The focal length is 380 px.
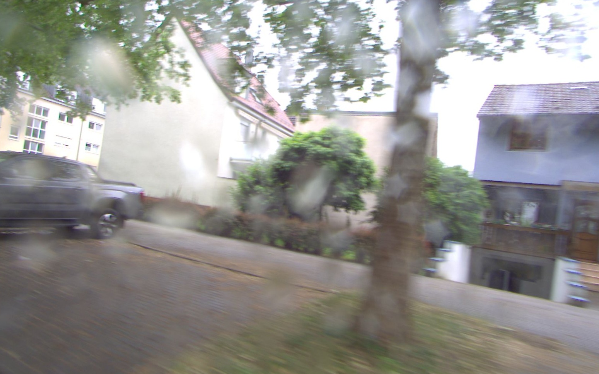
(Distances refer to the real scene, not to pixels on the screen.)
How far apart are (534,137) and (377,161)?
637cm

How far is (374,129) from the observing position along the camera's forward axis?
18504mm

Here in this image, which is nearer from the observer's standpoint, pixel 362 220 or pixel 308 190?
pixel 308 190

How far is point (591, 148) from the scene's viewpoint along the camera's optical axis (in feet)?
45.6

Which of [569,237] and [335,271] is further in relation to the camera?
[569,237]

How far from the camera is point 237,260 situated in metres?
8.71

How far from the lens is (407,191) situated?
3.89 meters

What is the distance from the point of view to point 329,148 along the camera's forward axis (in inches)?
540

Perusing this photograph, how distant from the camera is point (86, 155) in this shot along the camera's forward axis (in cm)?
4871

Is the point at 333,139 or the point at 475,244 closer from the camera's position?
the point at 333,139

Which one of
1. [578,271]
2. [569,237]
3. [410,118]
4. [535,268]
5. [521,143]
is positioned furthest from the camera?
[535,268]

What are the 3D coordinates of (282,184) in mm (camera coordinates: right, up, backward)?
(-691, 116, -15958)

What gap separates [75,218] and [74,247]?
3.24 ft

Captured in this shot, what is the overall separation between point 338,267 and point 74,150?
47966 millimetres

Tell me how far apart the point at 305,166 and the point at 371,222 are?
388 cm

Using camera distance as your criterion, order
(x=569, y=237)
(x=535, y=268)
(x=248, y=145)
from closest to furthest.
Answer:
(x=569, y=237)
(x=535, y=268)
(x=248, y=145)

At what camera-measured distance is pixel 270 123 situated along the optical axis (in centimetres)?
2618

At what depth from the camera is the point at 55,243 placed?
27.1 ft

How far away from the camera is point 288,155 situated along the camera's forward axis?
1432cm

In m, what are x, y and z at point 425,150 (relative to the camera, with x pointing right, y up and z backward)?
(1.28, 0.35, -3.90)

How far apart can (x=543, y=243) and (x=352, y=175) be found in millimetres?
7224

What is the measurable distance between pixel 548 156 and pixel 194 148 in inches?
702

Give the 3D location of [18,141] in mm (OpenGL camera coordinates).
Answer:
(-30783, 4811, -41653)
